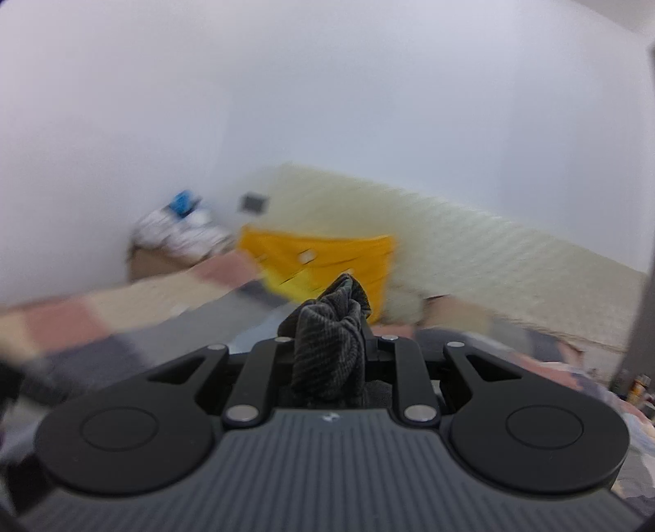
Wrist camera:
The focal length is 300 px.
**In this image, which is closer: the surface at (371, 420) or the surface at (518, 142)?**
The surface at (371, 420)

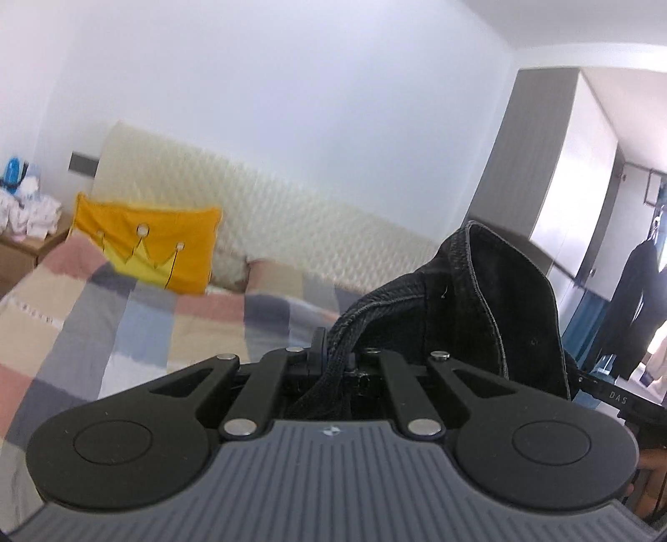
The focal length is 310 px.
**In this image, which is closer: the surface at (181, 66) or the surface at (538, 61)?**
The surface at (181, 66)

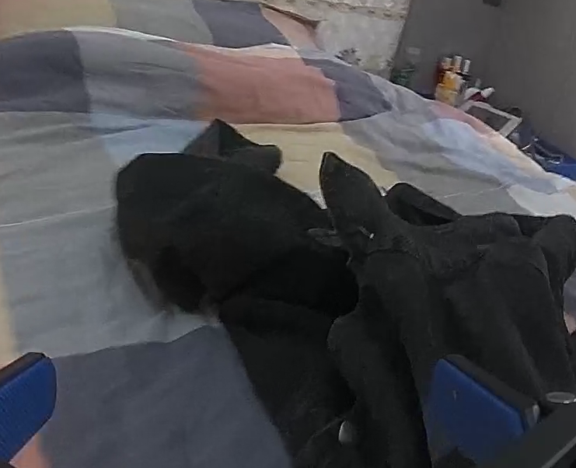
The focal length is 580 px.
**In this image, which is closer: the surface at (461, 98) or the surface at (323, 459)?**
The surface at (323, 459)

